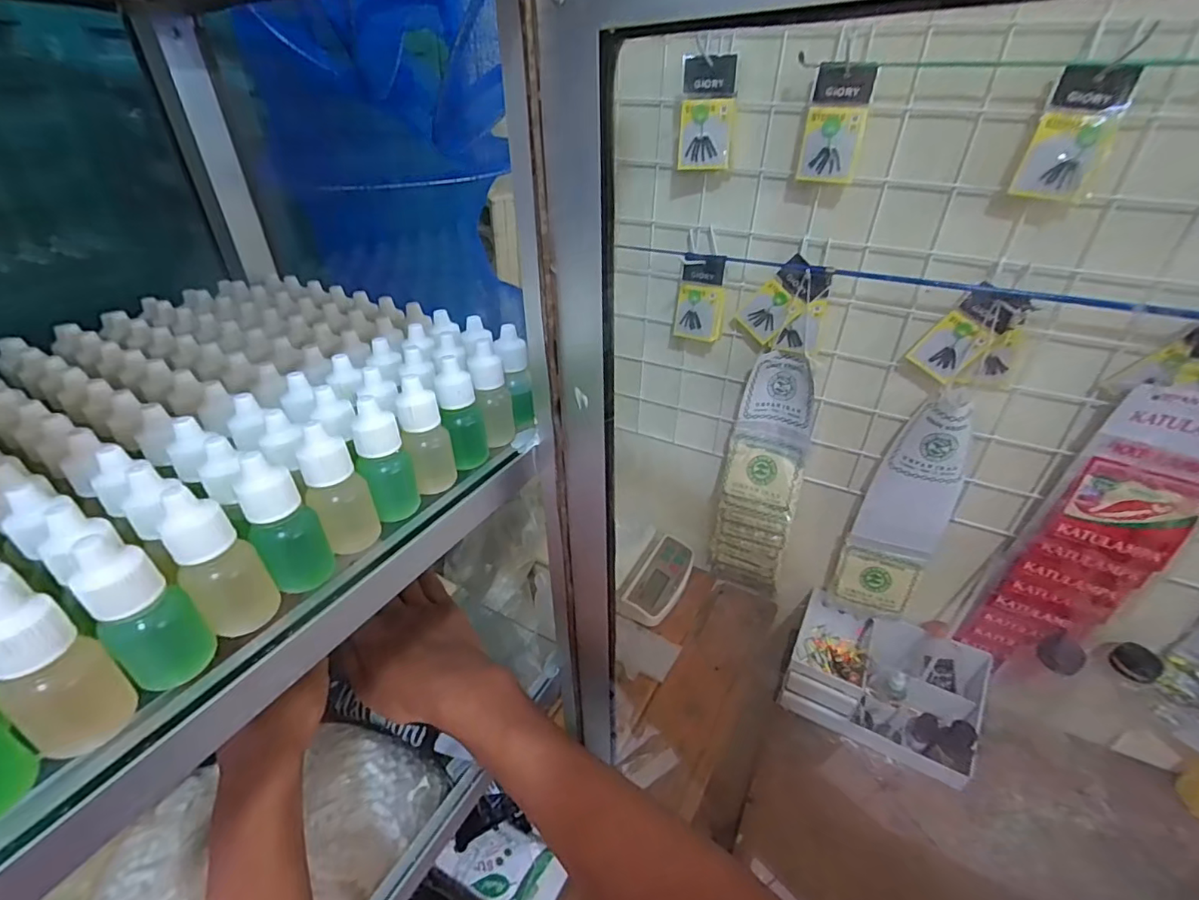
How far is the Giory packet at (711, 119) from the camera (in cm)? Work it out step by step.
Endpoints: (711, 54), (703, 171)
Actual size ~ 11.5 cm
Size in the image = sqrt((711 - 703)**2 + (171 - 54)**2) = 117 px
Focal length ~ 540 px
Distance = focal length * actual size / size in the image = 540 * 11.5 / 117 = 53.1 cm
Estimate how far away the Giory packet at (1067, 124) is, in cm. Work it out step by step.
Endpoints: (1105, 64), (1044, 199)
Actual size ~ 11.9 cm
Size in the image = sqrt((1105 - 1044)**2 + (199 - 64)**2) = 148 px
Distance = focal length * actual size / size in the image = 540 * 11.9 / 148 = 43.4 cm
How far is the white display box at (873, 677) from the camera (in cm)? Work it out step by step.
Endpoints: (791, 651), (982, 725)
Actual size ~ 27.2 cm
Size in the image = sqrt((982 - 791)**2 + (725 - 651)**2) = 205 px
Distance = focal length * actual size / size in the image = 540 * 27.2 / 205 = 71.6 cm
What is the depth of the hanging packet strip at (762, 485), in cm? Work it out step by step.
Endpoints: (793, 350), (737, 582)
Actual size ~ 31.9 cm
Size in the image = sqrt((793 - 737)**2 + (582 - 350)**2) = 239 px
Distance = focal length * actual size / size in the image = 540 * 31.9 / 239 = 72.1 cm
